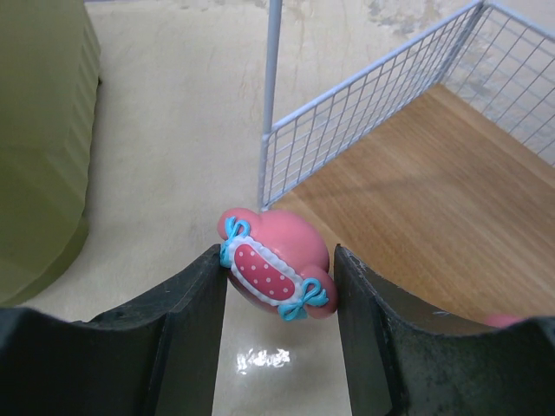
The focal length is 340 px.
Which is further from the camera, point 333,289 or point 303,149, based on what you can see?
point 303,149

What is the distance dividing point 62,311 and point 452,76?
349 mm

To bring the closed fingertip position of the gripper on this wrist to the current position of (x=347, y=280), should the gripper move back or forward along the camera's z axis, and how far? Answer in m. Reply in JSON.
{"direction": "back", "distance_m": 0.037}

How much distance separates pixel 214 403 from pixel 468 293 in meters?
0.160

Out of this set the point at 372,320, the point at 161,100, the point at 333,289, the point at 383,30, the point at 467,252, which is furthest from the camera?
the point at 383,30

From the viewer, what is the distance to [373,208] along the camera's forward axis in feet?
0.743

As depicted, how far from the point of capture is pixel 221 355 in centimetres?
19.1

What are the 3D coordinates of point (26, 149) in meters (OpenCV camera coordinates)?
(-0.107, -0.027, 0.140)

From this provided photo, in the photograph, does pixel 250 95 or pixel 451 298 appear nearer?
pixel 451 298

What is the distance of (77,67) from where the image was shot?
0.202 m

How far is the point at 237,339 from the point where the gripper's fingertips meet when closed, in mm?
76

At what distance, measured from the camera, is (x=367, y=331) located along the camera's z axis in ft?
0.283

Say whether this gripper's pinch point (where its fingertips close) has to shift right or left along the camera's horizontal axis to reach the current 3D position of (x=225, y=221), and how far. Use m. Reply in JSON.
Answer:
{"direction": "left", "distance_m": 0.020}

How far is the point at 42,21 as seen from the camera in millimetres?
159

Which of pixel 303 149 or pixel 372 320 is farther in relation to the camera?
pixel 303 149

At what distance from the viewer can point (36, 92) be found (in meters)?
0.148

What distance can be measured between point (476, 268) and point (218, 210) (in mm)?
171

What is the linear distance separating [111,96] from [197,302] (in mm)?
243

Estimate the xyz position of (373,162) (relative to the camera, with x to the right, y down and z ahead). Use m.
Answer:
(0.064, -0.036, 0.244)

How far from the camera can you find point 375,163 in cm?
24.3

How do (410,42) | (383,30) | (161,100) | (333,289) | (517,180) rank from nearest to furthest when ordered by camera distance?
(333,289) < (410,42) < (517,180) < (161,100) < (383,30)

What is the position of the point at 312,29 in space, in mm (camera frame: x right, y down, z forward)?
(27, -178, 328)

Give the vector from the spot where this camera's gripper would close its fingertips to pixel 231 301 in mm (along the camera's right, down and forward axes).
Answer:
(-31, 35, 56)

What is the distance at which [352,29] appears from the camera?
0.332 m

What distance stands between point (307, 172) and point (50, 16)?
165 mm

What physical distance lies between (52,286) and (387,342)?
208 mm

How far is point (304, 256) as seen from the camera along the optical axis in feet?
0.405
